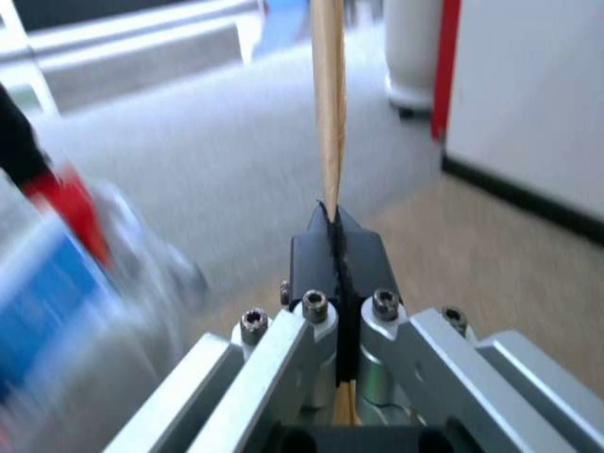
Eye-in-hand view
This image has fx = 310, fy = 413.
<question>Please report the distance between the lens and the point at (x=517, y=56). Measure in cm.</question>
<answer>70.9</answer>
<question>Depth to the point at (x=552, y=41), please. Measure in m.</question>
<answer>0.645</answer>
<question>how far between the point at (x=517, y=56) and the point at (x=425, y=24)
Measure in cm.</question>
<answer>45.1</answer>
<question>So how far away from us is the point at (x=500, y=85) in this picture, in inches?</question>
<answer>29.8</answer>
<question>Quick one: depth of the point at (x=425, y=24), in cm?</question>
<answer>108.5</answer>
